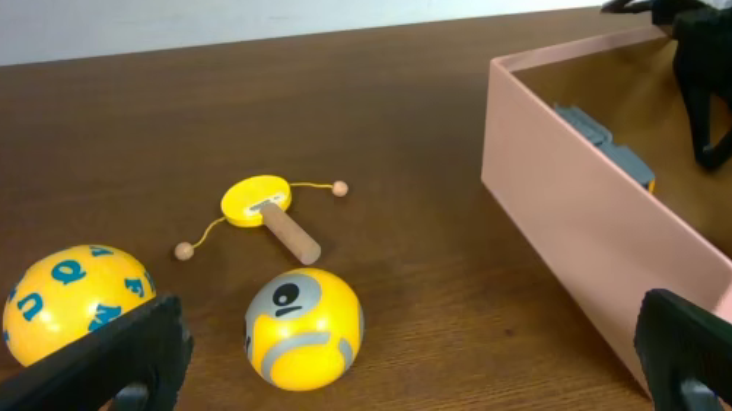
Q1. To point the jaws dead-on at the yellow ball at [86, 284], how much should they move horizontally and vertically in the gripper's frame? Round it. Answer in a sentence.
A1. You'd move 0.16 meters to the left and 0.08 meters down.

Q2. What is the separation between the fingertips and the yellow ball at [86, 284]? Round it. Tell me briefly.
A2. Looks like 0.20 meters.

